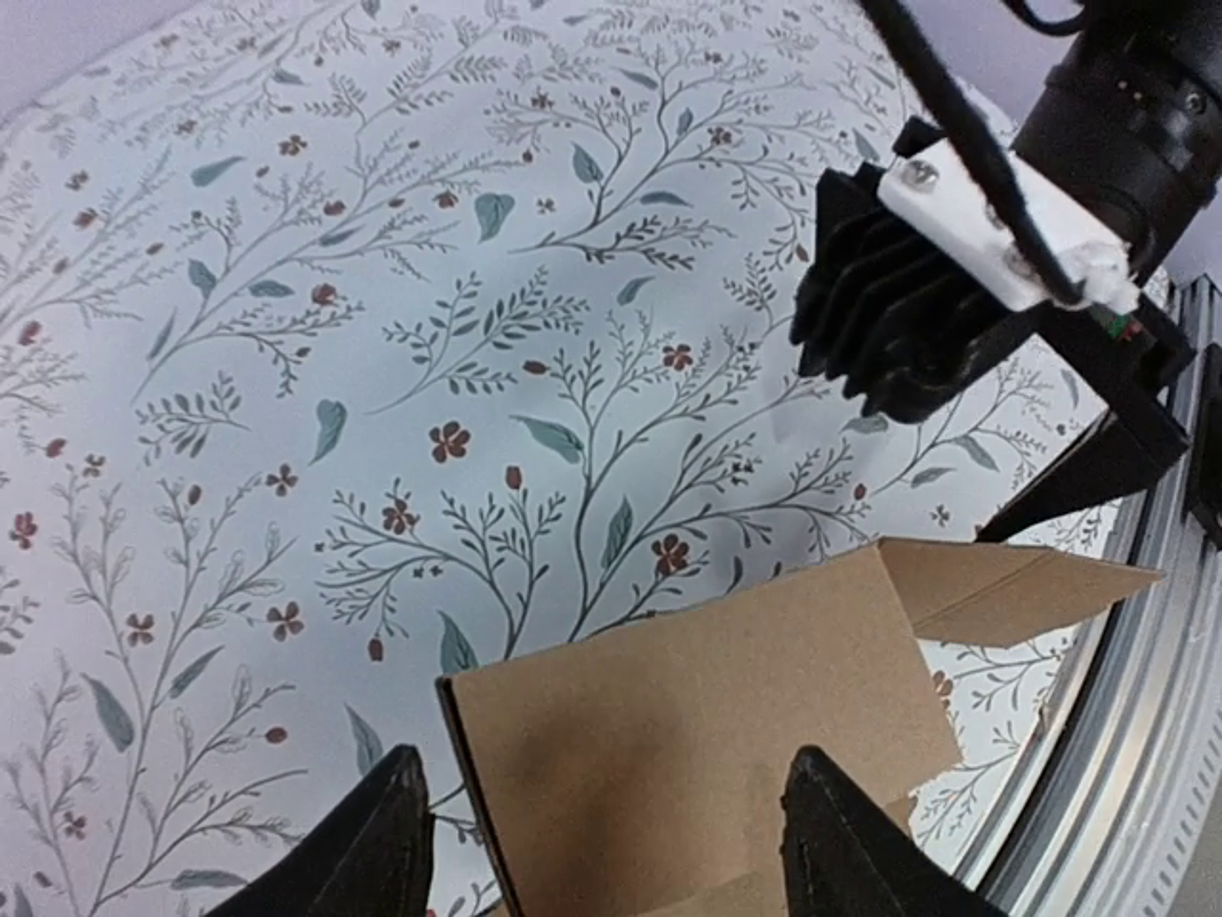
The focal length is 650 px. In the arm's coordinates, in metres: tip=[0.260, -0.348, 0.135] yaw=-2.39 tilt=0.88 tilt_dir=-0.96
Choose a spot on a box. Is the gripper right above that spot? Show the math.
Box: at (625, 755)
Where the gripper would land: (585, 775)
Error right in the picture ~ 0.008 m
Error up in the picture ~ 0.003 m
Picture right, in the arm's axes = (cos(yaw), sin(yaw)) = (cos(-2.39), sin(-2.39)) = (-0.731, -0.683)
Picture up, in the arm's axes = (-sin(yaw), cos(yaw)) = (0.683, -0.731)
Move = error right * picture right + error up * picture up = 0.008 * (-0.731, -0.683) + 0.003 * (0.683, -0.731) = (-0.004, -0.008) m
Goal = tip + move = (0.260, -0.348) + (-0.004, -0.008) = (0.256, -0.356) m
Length of the move = sqrt((-0.004)**2 + (-0.008)**2) = 0.009 m
Lined up (within 0.02 m)? 0.009 < 0.02, so yes
